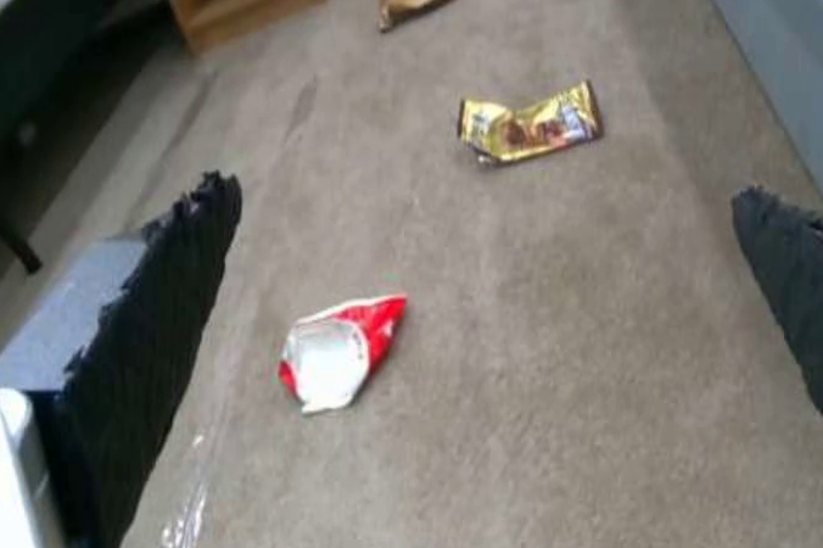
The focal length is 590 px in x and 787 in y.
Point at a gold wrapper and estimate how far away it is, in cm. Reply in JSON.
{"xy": [500, 133], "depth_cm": 85.5}
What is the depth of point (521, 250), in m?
0.730
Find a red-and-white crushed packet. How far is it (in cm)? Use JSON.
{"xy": [337, 346], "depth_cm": 68.8}
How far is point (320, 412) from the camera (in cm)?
67.8
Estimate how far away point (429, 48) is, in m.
1.160
